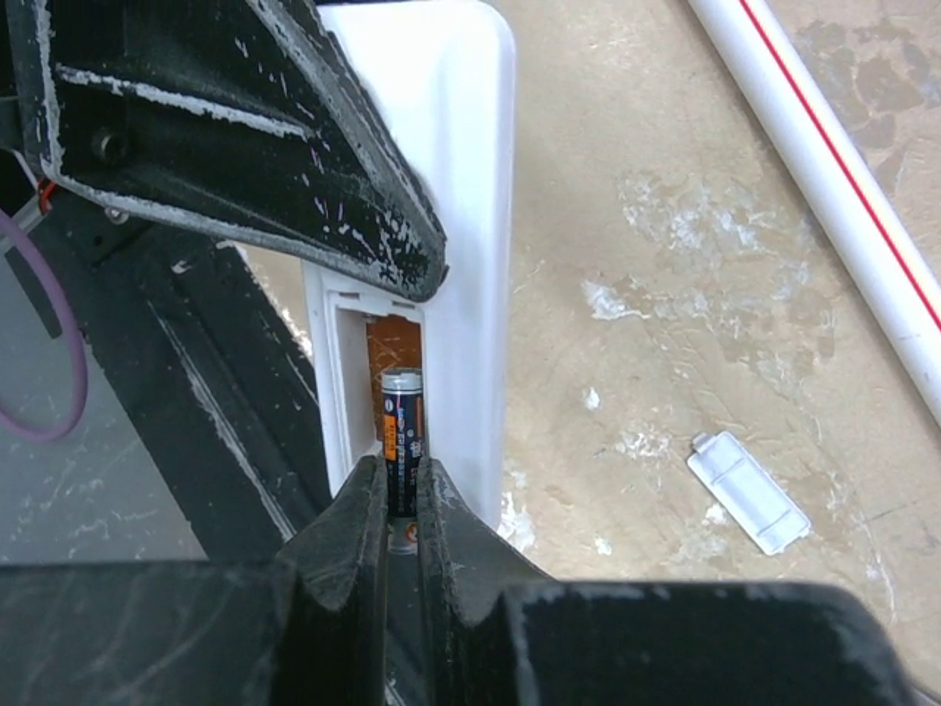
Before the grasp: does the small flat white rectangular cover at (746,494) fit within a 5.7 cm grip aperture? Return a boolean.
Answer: true
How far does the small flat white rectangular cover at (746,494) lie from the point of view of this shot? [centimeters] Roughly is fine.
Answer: 29 cm
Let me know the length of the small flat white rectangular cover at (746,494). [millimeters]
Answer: 61 mm
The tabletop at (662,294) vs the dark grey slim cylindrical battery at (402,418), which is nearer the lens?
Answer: the dark grey slim cylindrical battery
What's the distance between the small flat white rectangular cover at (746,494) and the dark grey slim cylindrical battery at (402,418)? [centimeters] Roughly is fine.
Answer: 22 cm
